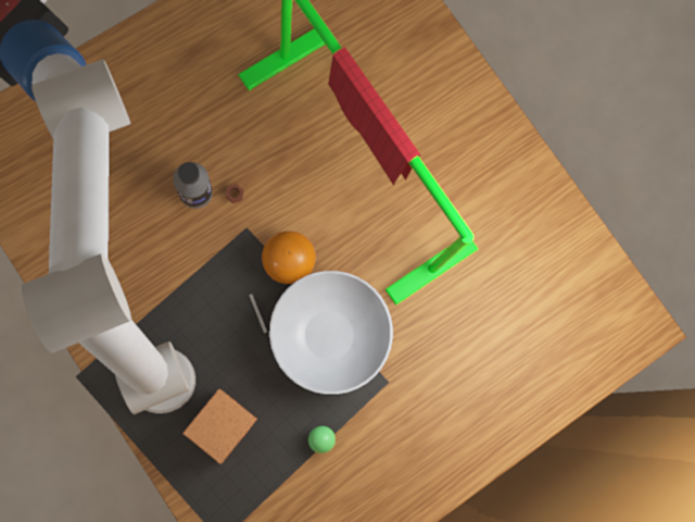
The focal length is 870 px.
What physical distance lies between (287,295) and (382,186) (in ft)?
0.803

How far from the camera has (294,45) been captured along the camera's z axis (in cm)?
140.4

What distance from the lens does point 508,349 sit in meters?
1.359

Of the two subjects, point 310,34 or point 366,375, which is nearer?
point 366,375

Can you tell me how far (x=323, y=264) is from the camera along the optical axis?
135.8cm

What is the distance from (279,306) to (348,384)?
0.506 feet

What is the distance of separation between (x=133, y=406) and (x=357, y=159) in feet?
1.720

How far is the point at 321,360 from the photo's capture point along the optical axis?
4.352 ft

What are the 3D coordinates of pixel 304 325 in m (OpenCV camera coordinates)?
(-0.066, 0.099, 1.333)

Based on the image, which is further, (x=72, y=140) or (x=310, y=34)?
(x=310, y=34)

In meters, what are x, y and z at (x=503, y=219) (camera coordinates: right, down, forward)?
(0.251, -0.067, 1.395)

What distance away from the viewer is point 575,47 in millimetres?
2298

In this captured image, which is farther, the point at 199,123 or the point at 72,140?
the point at 199,123

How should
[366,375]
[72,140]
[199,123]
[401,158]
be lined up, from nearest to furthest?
[72,140] → [401,158] → [366,375] → [199,123]

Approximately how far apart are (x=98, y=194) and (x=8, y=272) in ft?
4.363

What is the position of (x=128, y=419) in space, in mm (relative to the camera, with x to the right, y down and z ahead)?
(-326, 235, 1293)

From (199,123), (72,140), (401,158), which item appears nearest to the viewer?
(72,140)

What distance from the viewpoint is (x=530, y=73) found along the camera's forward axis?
89.58 inches

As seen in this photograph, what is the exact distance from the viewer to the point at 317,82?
4.622ft

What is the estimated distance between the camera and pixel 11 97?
4.471ft

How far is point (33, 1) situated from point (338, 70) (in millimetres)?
384

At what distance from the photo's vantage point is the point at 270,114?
1.393 m

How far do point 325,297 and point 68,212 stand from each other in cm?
54.9
